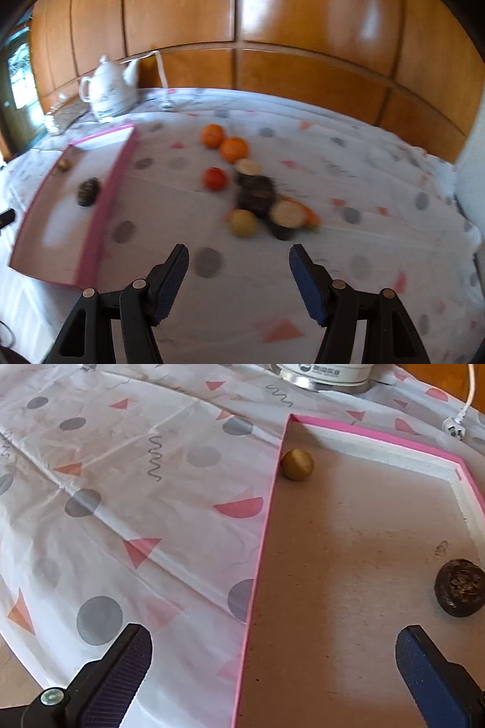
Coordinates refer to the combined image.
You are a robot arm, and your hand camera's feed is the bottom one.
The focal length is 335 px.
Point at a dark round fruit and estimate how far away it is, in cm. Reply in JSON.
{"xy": [462, 588], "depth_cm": 19.2}
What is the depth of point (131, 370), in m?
0.40
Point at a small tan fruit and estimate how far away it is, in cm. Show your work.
Position in the image: (298, 465)
Opposite edges: (280, 465), (314, 465)
Size in pixels = 314 − 280 = 34 px
Physical size ≈ 2.7 cm
Depth = focal length × physical size / size in pixels = 335 × 2.7 / 34 = 26.6 cm
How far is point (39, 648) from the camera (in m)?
0.17
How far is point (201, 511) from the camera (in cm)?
23.6
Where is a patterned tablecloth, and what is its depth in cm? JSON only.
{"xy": [86, 481], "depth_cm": 23.9}
